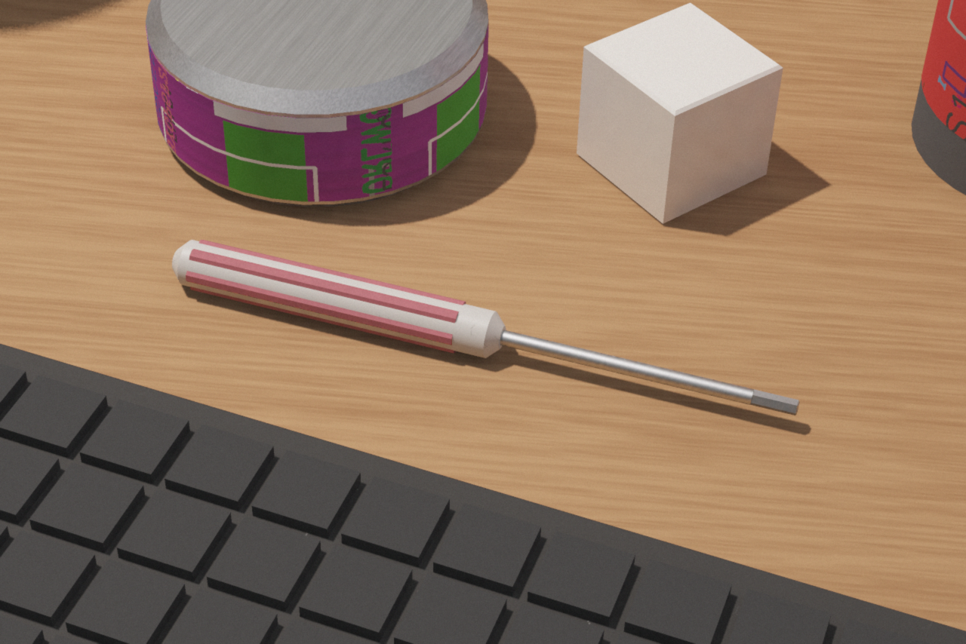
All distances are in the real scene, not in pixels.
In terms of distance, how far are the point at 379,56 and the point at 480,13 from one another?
33 millimetres

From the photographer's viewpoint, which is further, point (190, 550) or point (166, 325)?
point (166, 325)

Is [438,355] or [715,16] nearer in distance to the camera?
[438,355]

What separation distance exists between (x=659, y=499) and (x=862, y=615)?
0.055m

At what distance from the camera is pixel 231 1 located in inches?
17.87

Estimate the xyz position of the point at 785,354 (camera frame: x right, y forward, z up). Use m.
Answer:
(0.068, 0.416, -0.007)

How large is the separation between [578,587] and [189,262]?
131 mm

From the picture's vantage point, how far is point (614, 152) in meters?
0.453

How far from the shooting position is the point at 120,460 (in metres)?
0.365

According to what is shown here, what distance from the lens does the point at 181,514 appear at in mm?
355

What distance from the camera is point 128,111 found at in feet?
1.569

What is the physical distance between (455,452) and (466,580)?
4.9 cm

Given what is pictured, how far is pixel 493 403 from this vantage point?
403mm

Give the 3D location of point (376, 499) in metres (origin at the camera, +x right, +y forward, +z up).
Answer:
(-0.021, 0.359, -0.035)

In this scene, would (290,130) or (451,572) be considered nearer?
(451,572)

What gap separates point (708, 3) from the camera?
521 mm

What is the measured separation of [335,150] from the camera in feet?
1.426
